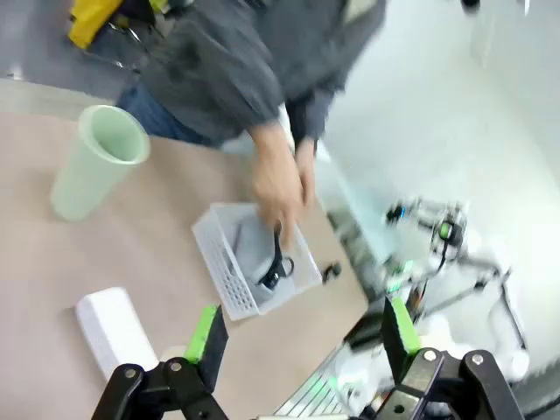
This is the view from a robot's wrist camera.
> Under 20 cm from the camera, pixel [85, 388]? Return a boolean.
False
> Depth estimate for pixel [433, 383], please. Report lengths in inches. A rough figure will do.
3 in.
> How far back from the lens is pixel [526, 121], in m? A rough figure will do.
2.53 m.
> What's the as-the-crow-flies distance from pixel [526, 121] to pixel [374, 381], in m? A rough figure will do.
3.19 m.
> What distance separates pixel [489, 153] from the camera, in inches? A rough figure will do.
114 in.
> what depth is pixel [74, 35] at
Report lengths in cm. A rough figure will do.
145 cm.
